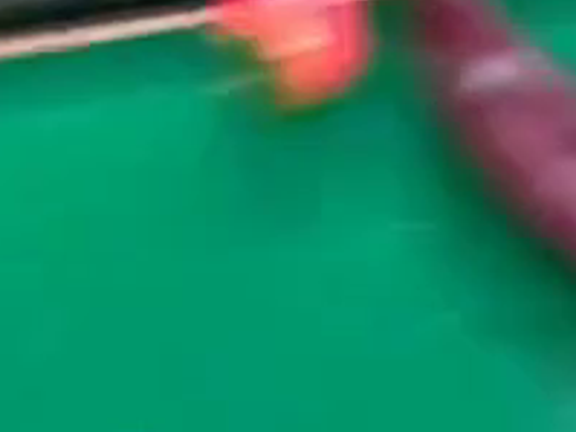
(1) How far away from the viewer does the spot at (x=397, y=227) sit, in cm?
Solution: It's roughly 25.4 centimetres from the lens.
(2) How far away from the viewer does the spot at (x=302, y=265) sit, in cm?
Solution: It's roughly 25.4 centimetres from the lens.
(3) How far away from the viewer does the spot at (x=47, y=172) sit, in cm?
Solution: It's roughly 26.6 centimetres from the lens.
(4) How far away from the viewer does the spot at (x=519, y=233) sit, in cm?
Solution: It's roughly 25.1 centimetres from the lens.
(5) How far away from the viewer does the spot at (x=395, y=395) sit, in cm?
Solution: It's roughly 24.4 centimetres from the lens.
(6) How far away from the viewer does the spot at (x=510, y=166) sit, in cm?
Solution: It's roughly 23.3 centimetres from the lens.
